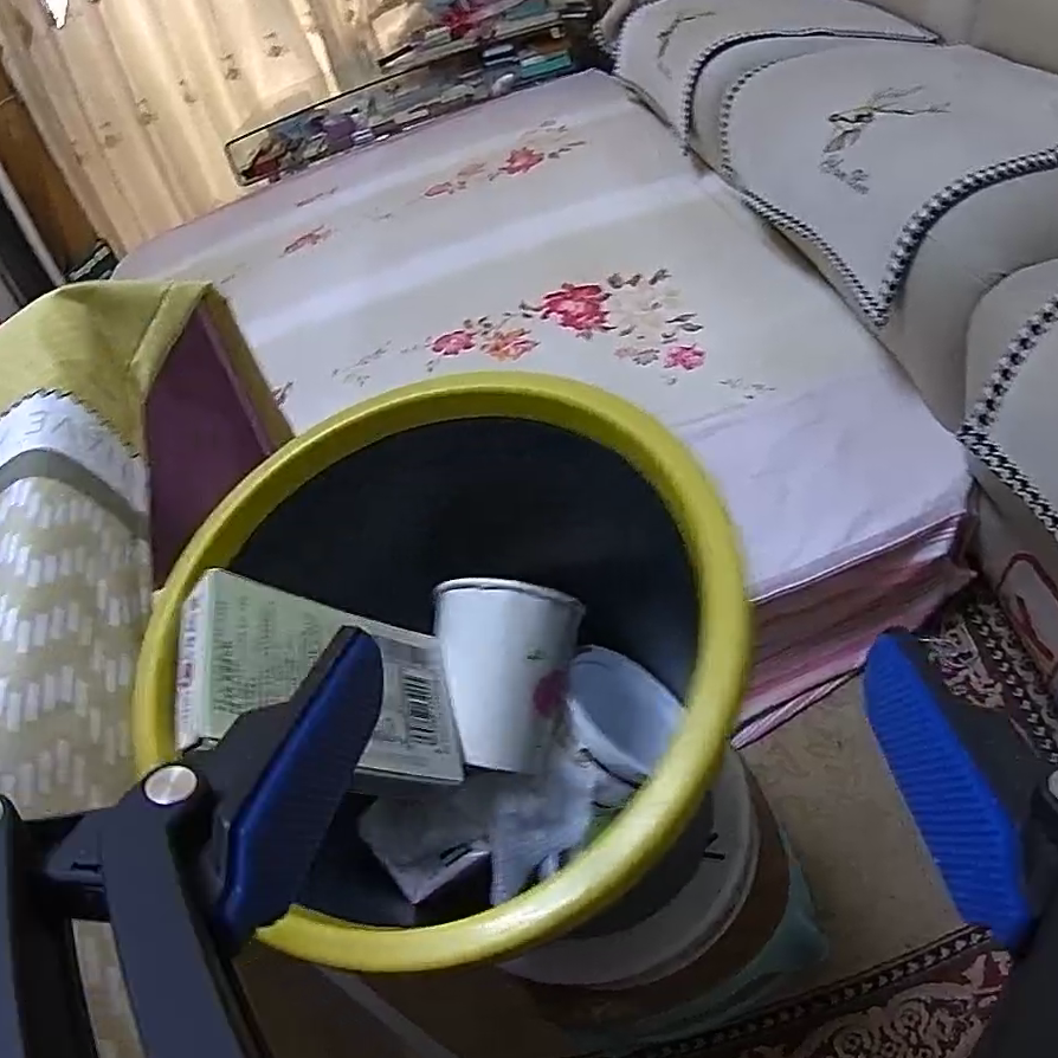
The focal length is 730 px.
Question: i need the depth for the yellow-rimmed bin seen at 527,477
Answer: approx. 0.315 m

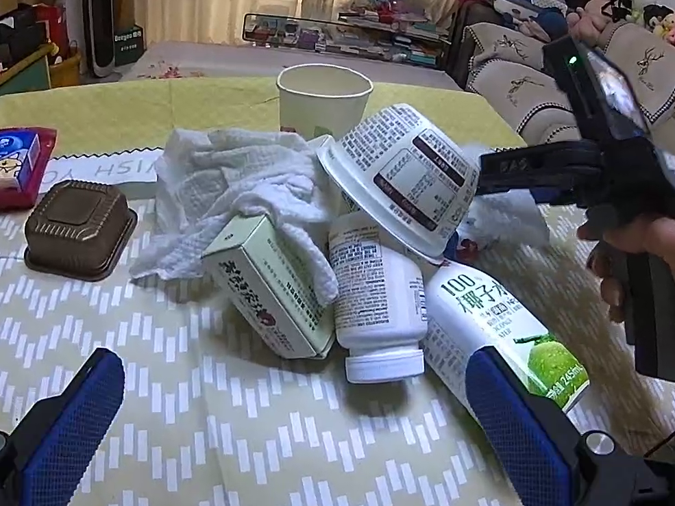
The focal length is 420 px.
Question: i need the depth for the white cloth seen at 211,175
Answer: approx. 0.264 m

